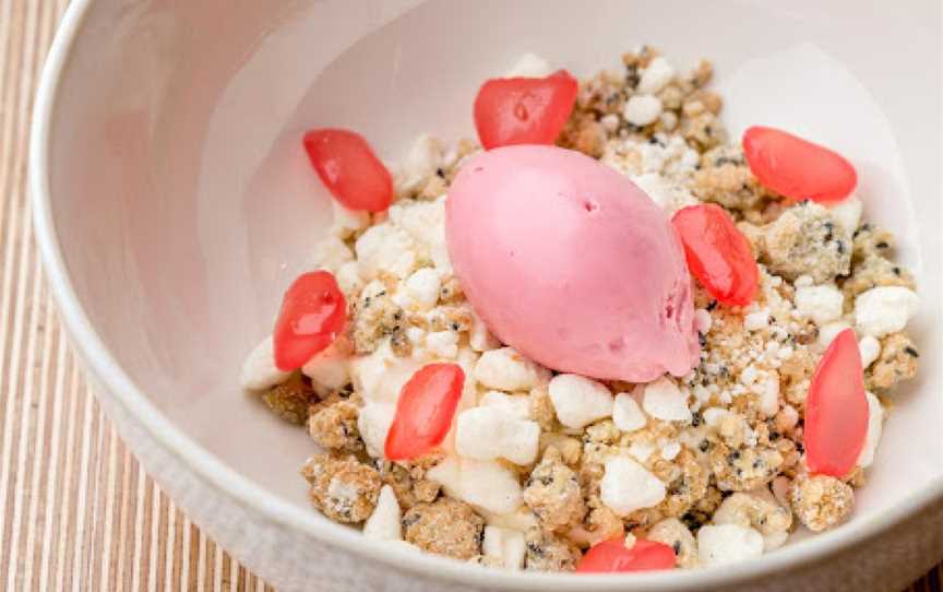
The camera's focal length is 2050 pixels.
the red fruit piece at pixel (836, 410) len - 3.0 centimeters
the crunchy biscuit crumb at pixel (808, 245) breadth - 1.9 centimeters
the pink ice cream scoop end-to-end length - 6.1 centimeters
